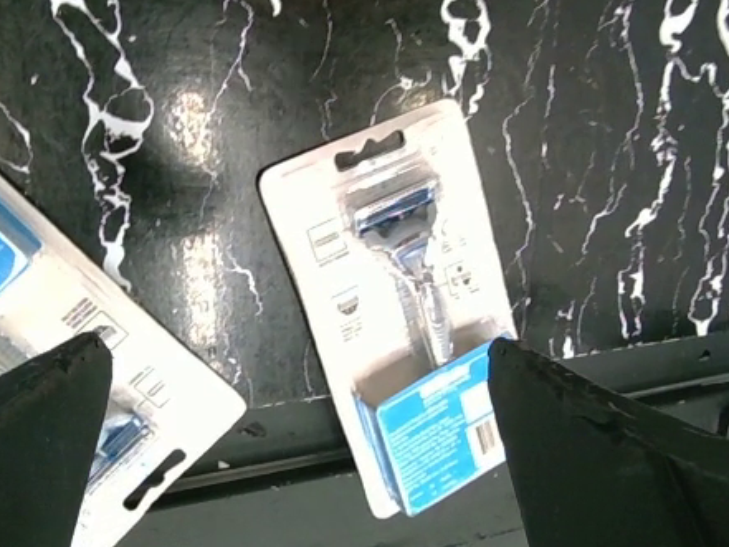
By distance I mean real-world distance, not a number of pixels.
Point (131, 9) and point (152, 104) sit about 0.036 m from each other.
The distance between the lens and point (152, 104) is 0.248 m.
In the comparison between point (75, 371) and point (147, 187), the closer to the camera is point (75, 371).
In this photo, of point (399, 453) and point (219, 169), the one closer to the camera is point (219, 169).
Measured from the camera, point (392, 489) is 0.326 m away.
The direct distance between point (392, 489) and point (219, 169) works out to 0.180 m.
The estimated depth of point (131, 9) from the camera is 0.236 m.
The distance separating point (399, 453) and point (147, 187) is roughly 0.170 m.
